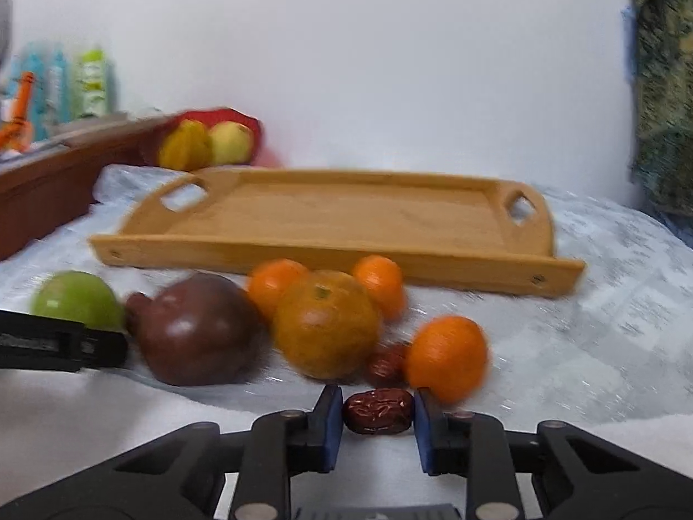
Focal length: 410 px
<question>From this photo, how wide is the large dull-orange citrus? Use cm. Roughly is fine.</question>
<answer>Around 5 centimetres across.</answer>
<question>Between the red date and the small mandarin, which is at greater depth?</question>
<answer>The small mandarin is deeper.</answer>
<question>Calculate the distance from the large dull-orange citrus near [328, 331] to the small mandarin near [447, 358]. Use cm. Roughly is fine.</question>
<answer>Estimated: 5 centimetres.</answer>
